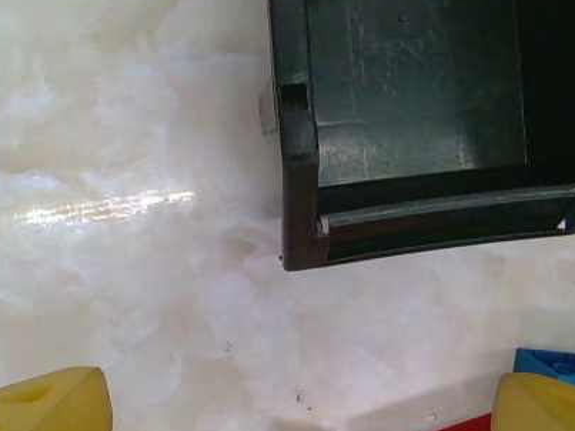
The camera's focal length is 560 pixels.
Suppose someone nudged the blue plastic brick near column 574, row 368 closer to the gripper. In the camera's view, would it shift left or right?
left
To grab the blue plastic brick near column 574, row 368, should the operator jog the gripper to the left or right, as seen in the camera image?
right
